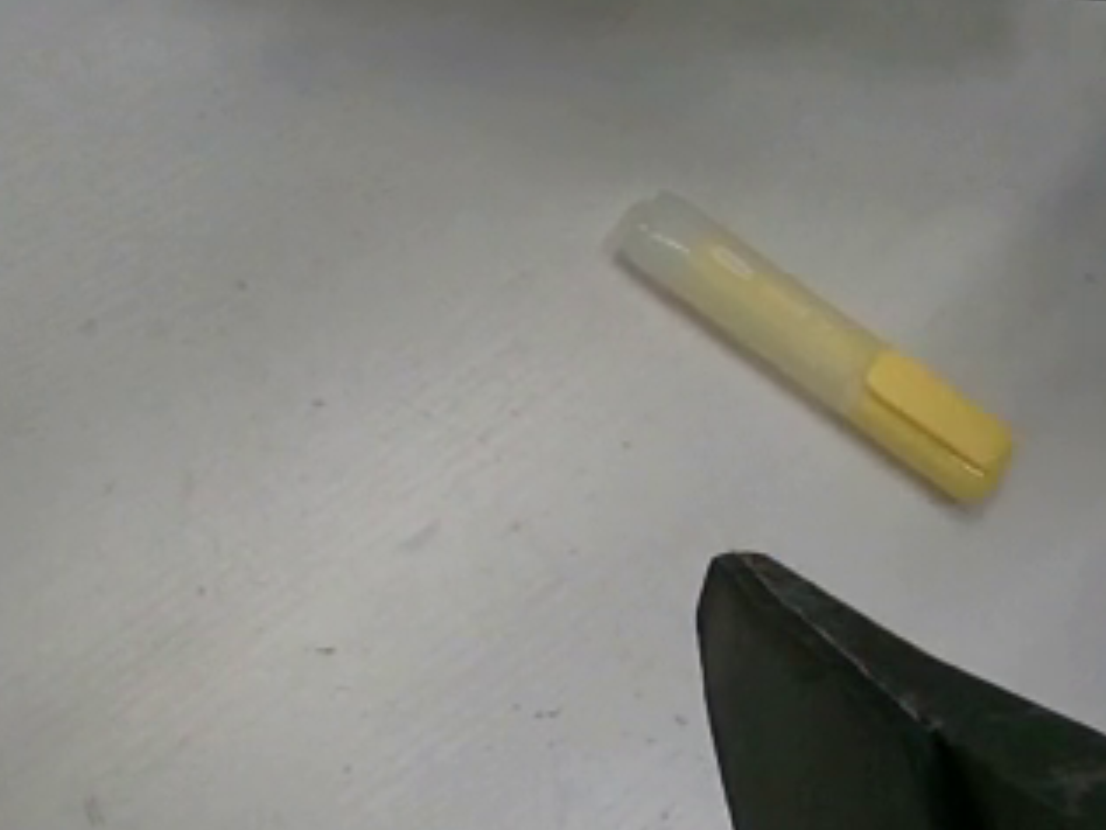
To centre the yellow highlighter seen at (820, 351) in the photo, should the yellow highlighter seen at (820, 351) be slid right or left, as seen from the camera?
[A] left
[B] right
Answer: A
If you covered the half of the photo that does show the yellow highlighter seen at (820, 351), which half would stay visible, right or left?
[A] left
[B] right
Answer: A
